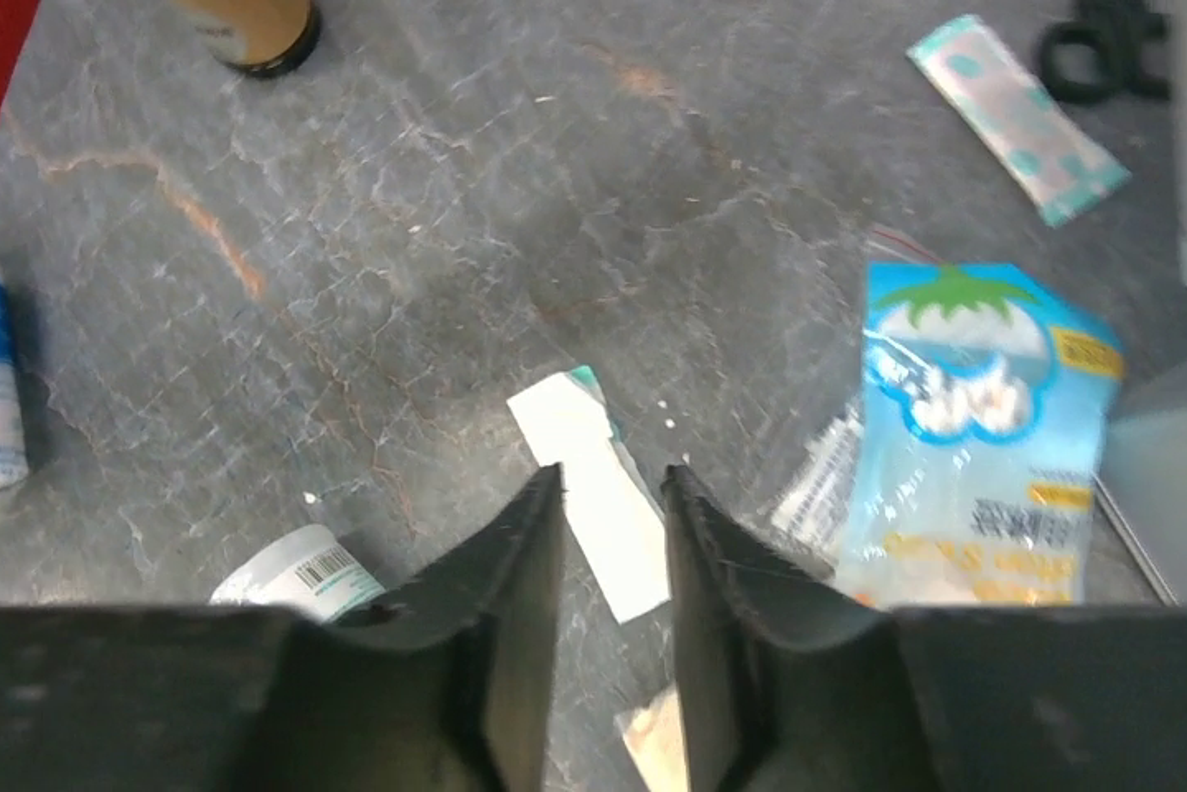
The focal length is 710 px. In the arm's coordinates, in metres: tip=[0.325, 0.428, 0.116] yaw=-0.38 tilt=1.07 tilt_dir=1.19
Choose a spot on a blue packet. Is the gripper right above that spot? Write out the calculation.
Blue packet: at (991, 363)
Spot straight below the gripper: (617, 499)
Gap right in the image ~ 0.119 m
Gap up in the image ~ 0.041 m
Image right, in the arm's axes = (cos(yaw), sin(yaw)) = (cos(-0.38), sin(-0.38)) = (0.929, -0.371)
Image up, in the arm's axes = (-sin(yaw), cos(yaw)) = (0.371, 0.929)
Move = gap right * image right + gap up * image up = 0.119 * (0.929, -0.371) + 0.041 * (0.371, 0.929) = (0.126, -0.006) m
New position = tip + move = (0.325, 0.428) + (0.126, -0.006) = (0.451, 0.422) m
Distance to move = sqrt(0.126**2 + (-0.006)**2) = 0.126 m
Lined up (within 0.02 m)? 0.126 >= 0.02, so no
